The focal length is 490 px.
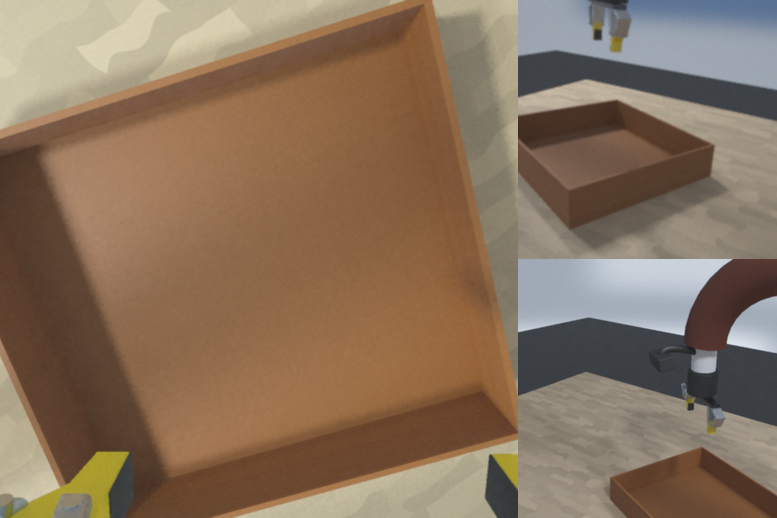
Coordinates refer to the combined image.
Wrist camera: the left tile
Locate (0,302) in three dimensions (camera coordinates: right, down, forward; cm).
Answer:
(-14.9, 2.5, 29.0)

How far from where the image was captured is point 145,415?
0.345m

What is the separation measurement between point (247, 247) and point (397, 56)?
0.490 ft

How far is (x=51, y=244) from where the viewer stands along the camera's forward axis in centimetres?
32.2

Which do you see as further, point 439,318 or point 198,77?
point 439,318

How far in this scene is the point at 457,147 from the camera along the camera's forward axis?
0.815ft

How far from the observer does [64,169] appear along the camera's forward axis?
1.023 ft

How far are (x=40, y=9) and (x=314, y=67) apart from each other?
165 millimetres

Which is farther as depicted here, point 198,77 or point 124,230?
point 124,230

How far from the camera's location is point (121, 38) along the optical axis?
0.975 feet

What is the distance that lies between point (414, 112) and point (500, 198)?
0.080 meters

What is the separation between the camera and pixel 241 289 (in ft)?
1.062

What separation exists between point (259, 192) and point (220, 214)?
2.9cm

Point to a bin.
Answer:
(245, 271)

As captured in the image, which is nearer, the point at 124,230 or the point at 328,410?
the point at 124,230

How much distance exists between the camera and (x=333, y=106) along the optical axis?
29.7 cm

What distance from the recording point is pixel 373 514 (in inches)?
14.15

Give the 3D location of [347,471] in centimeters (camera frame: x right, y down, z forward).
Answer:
(5.4, 13.1, 29.9)
